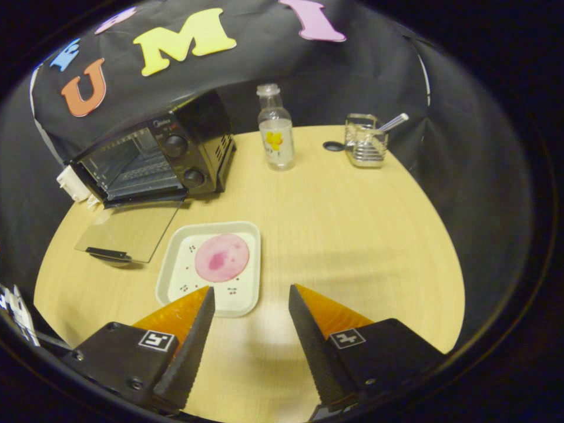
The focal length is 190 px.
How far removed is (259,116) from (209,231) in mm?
245

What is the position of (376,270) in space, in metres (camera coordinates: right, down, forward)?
(0.125, 0.083, 0.210)

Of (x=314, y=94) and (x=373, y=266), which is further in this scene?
(x=314, y=94)

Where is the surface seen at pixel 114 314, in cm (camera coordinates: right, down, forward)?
(-25.7, 19.1, 16.3)

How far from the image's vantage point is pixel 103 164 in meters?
0.292

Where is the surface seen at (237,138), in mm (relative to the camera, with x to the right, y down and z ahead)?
(-123, -246, 509)

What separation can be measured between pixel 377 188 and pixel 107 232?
0.584m

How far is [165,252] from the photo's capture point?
25.2 cm

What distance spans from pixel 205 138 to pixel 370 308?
0.366m

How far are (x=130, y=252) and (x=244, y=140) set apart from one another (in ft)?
1.420

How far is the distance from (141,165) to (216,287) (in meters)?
0.423

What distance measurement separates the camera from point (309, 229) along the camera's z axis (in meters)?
0.265

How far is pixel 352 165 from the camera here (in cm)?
36.3

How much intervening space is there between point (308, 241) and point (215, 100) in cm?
38.6

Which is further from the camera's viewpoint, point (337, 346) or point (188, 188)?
point (188, 188)

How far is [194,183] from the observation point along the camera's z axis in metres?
0.276

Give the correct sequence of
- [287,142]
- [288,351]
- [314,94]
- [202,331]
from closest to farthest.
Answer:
[202,331], [288,351], [287,142], [314,94]

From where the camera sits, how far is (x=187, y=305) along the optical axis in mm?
98

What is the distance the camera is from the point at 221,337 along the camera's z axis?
0.531ft

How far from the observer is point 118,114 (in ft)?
1.347

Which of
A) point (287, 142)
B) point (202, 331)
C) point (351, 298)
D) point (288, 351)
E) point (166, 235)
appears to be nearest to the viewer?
point (202, 331)

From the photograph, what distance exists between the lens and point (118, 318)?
0.159 meters

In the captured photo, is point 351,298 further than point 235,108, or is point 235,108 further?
point 235,108
